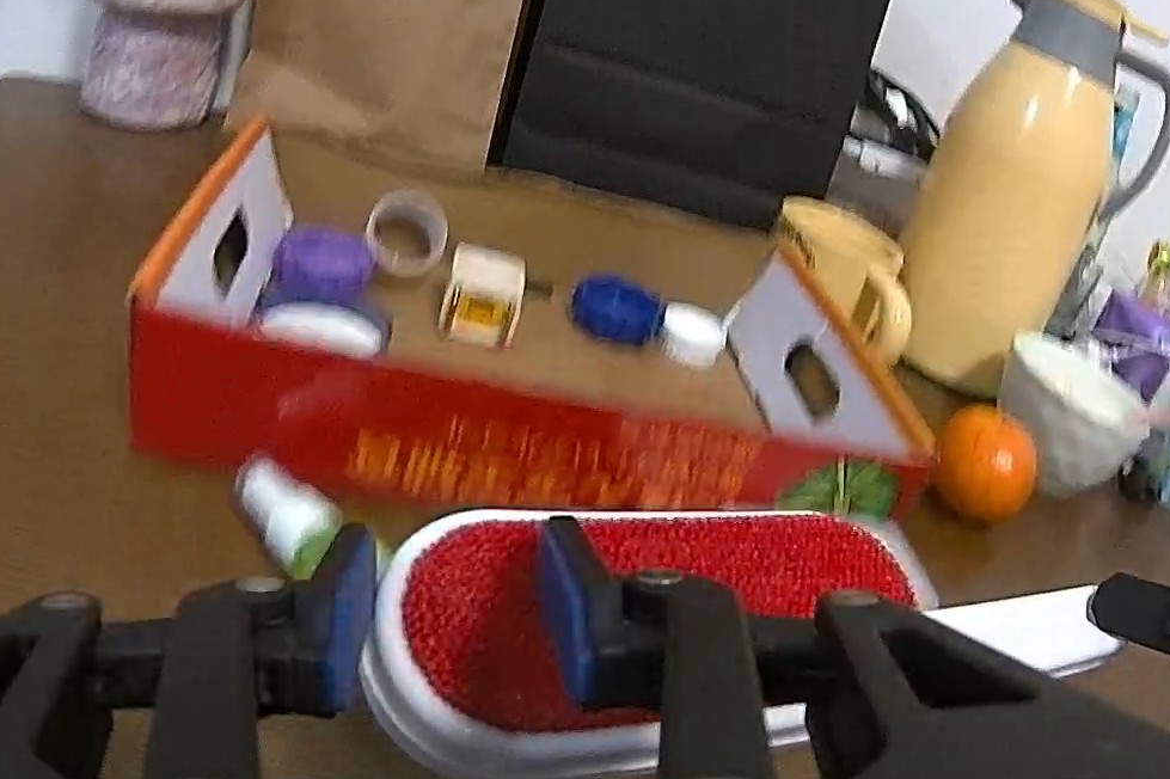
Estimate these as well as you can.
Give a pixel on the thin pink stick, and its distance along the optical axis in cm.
not visible

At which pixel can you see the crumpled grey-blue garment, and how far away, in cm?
not visible

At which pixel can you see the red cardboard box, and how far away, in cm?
(x=528, y=448), 33 centimetres

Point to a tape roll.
(x=409, y=234)

